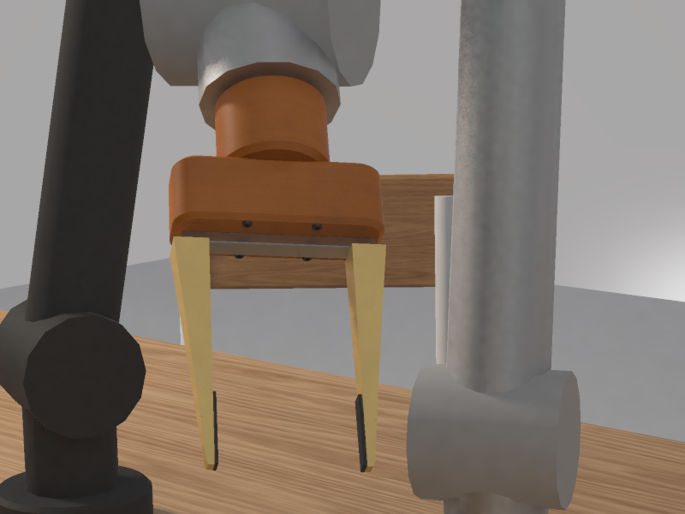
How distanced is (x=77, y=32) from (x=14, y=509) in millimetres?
383

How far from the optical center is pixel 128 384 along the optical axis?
1.377 metres

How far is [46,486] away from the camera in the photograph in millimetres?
1391

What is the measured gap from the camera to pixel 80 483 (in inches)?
54.71

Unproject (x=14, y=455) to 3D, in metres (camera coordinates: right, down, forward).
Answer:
(-0.313, 0.189, 1.644)

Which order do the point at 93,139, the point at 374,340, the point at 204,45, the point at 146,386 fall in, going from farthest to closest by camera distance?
the point at 146,386 → the point at 93,139 → the point at 204,45 → the point at 374,340

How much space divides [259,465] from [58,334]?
31.5 cm

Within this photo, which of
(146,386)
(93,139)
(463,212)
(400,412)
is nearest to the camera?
(463,212)

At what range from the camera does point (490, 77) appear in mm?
1167

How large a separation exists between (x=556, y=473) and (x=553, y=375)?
69mm

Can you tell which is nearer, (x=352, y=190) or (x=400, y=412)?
(x=352, y=190)

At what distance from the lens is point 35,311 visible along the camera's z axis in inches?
54.24

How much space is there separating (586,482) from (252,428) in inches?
14.46

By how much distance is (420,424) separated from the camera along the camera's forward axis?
116.1cm

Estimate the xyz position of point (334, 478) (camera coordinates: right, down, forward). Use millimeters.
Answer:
(-7, 199, 1549)

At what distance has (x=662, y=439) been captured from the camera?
1.656 meters

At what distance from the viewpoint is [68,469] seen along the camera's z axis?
1.386 meters

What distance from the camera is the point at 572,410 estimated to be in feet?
3.893

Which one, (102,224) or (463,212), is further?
(102,224)

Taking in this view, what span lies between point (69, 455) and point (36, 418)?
41 mm

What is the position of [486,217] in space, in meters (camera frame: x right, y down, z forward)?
(0.098, -0.027, 1.164)

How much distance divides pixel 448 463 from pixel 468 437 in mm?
24

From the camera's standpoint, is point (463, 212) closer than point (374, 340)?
No
